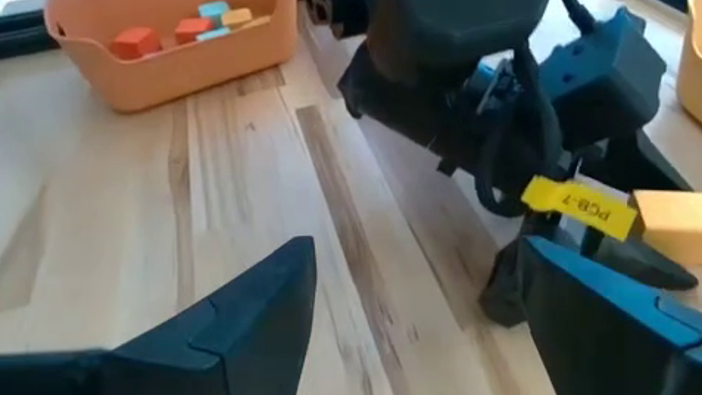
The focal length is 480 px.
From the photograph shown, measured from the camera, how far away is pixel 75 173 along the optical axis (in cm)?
37.1

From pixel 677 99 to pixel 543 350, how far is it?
0.367 metres

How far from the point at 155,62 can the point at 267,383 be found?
1.224ft

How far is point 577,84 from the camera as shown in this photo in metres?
0.205

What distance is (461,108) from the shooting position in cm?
23.7

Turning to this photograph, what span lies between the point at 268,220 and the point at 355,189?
0.061 m

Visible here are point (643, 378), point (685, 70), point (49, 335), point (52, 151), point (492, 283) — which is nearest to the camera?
point (643, 378)

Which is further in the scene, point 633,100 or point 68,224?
point 68,224

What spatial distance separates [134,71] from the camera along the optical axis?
38.8cm

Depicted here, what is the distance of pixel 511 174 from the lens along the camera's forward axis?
9.33 inches

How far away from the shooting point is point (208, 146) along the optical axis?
37.9 centimetres

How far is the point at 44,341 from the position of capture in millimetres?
270

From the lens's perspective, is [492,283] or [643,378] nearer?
[643,378]

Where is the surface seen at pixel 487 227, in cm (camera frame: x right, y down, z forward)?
(8.5, 1.8, 29.2)

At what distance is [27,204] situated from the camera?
0.352m

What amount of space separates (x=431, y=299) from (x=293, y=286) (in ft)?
0.609

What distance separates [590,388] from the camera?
0.076m

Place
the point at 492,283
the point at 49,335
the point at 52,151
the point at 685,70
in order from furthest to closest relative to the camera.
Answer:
the point at 52,151 > the point at 685,70 > the point at 49,335 > the point at 492,283

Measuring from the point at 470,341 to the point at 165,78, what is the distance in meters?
0.321

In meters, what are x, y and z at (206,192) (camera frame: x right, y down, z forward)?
(-0.100, -0.004, 0.341)

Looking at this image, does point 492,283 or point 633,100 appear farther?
point 492,283

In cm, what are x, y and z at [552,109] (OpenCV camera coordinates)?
(9.2, -4.0, 21.1)
